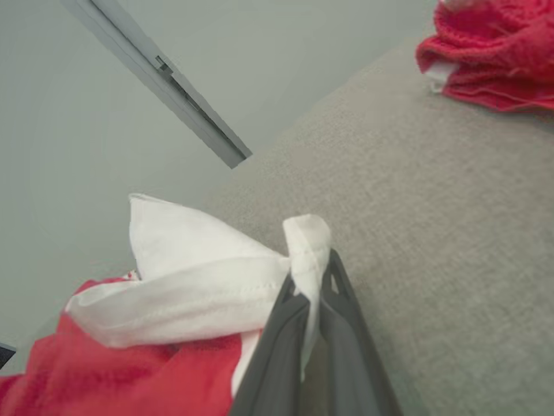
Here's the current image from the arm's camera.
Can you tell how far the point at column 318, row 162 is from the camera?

Close to 21.6 cm.

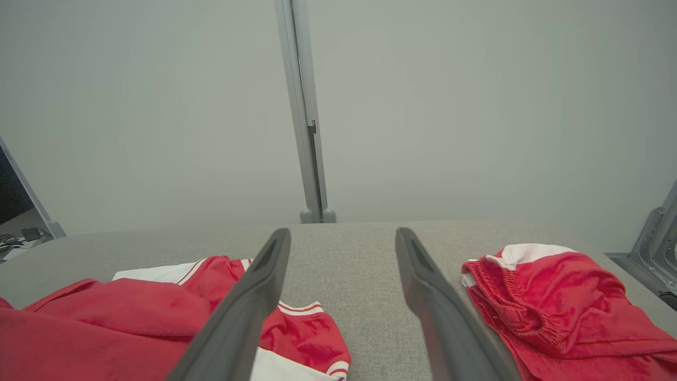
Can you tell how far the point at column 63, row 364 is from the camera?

Close to 20.4 cm.

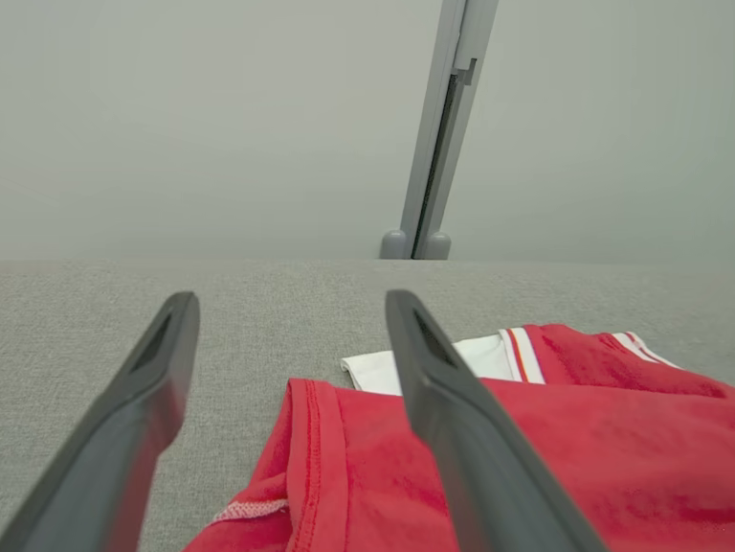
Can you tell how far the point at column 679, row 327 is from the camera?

Close to 40.1 cm.

